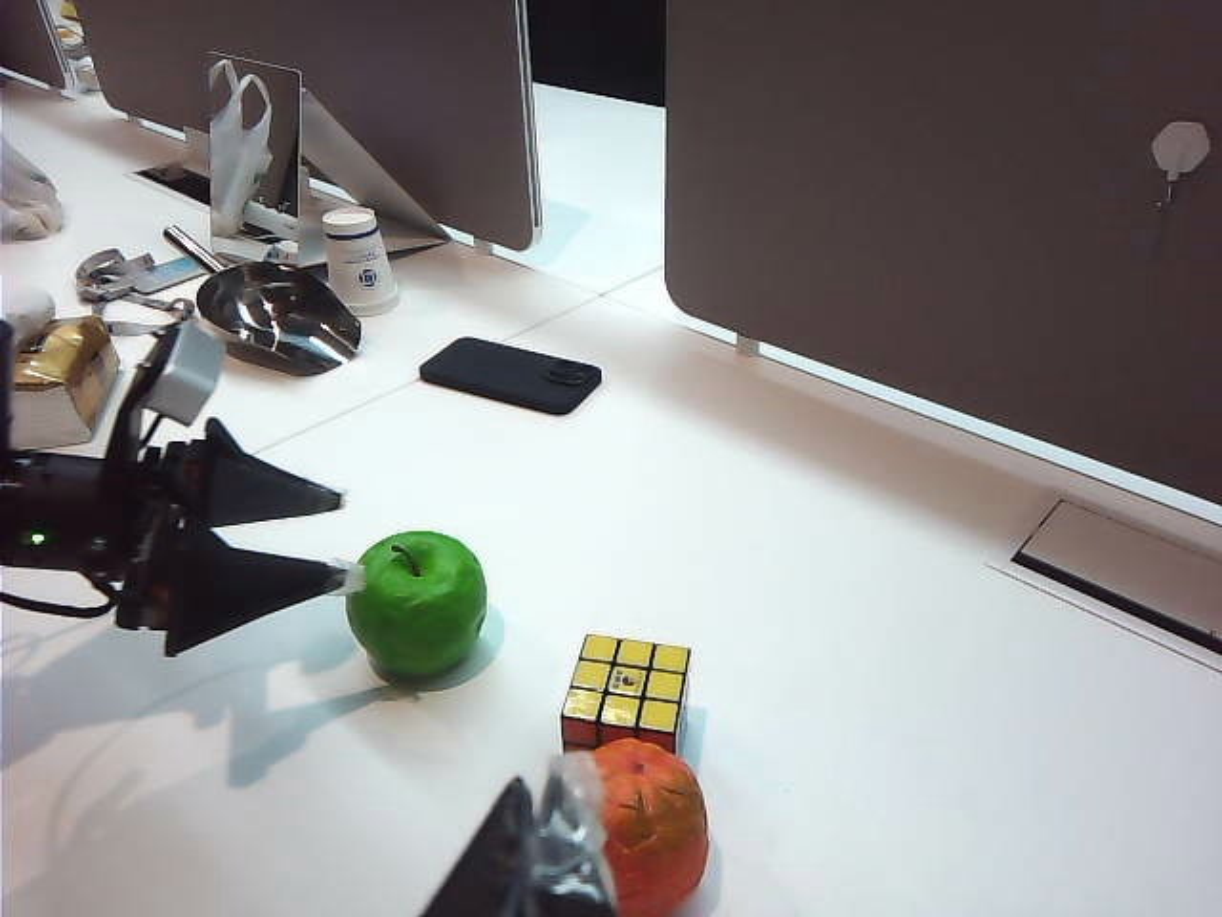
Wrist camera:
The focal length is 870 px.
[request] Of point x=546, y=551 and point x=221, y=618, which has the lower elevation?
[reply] It's point x=546, y=551.
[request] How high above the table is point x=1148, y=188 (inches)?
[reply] Its height is 8.8 inches.
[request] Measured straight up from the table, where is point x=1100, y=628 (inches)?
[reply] Its height is 0.0 inches.
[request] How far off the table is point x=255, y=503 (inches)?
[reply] Its height is 3.9 inches.
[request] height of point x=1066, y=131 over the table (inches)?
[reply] It's 9.8 inches up.
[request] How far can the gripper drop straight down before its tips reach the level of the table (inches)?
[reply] The drop is 12.5 inches.
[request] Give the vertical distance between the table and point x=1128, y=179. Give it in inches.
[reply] It's 8.9 inches up.
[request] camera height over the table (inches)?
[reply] The camera is at 15.8 inches.
